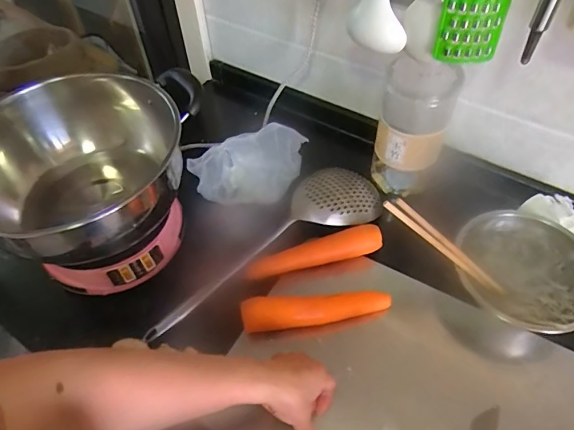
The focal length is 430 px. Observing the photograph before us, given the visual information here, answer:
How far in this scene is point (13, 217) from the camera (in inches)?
19.06

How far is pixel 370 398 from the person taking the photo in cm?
49.7

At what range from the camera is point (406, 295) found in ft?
1.924

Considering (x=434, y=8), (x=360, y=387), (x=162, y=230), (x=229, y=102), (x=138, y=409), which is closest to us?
(x=138, y=409)

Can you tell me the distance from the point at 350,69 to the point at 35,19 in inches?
33.16

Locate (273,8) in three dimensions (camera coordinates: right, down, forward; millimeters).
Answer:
(-23, -355, 730)

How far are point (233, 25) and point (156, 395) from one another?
2.230 ft

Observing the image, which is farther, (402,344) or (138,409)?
(402,344)

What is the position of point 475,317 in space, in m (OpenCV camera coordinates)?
(0.258, 0.140, 0.582)

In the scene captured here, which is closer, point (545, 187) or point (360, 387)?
point (360, 387)

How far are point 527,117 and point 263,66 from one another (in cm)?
46.7

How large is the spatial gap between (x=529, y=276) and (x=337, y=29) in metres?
0.443

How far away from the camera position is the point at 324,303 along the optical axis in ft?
1.744

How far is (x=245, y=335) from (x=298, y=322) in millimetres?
69

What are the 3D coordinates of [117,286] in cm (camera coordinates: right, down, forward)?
(-22.7, 9.6, 57.1)

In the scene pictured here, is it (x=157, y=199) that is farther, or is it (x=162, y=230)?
(x=162, y=230)

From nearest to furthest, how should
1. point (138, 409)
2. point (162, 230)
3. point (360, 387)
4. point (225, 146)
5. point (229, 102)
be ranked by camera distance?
point (138, 409) < point (360, 387) < point (162, 230) < point (225, 146) < point (229, 102)

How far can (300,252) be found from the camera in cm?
58.3

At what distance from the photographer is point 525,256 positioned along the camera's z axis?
566 mm

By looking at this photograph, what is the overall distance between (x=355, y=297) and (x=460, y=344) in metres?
0.151

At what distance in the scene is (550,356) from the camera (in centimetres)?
55.6

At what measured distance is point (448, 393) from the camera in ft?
1.663

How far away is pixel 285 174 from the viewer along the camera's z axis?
68.2 cm
